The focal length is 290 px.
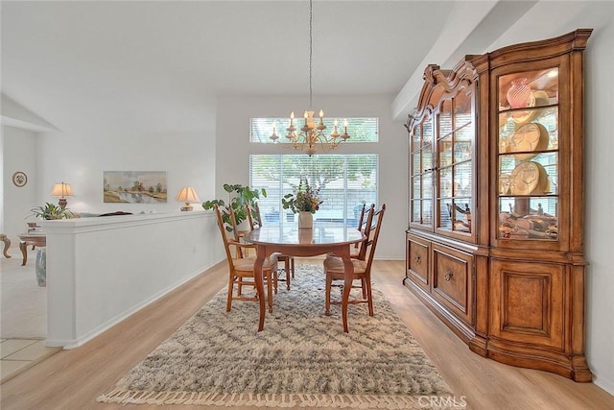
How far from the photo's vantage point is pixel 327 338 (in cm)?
232

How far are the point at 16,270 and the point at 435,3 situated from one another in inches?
272

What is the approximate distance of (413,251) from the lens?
3564 mm

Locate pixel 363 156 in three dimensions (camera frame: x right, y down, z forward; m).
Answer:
(1.05, -0.90, 5.50)

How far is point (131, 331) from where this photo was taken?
2459 millimetres

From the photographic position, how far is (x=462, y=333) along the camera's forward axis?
7.64 feet

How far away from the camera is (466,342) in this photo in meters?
2.25

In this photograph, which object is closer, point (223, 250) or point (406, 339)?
point (406, 339)

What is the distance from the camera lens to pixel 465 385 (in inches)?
69.4

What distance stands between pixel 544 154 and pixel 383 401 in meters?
1.90

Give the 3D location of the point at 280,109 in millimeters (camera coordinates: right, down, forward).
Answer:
(-492, -1773, 5484)

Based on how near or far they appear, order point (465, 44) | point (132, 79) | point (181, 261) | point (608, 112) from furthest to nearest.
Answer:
point (132, 79) > point (181, 261) > point (465, 44) > point (608, 112)

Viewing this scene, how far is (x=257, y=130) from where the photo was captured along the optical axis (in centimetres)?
555

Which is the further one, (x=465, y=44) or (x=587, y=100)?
(x=465, y=44)

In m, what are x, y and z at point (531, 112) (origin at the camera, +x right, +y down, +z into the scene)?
(1.56, -0.64, 2.05)

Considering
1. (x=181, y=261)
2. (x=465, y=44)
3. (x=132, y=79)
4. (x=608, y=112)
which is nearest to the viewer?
(x=608, y=112)

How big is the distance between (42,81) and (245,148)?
3.90 meters

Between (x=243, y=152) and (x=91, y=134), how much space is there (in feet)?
14.8

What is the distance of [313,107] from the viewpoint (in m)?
5.44

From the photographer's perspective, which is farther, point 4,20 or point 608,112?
point 4,20

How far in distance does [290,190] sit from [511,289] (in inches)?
159

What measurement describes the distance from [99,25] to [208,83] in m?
1.59

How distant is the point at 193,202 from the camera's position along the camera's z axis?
6.54 m
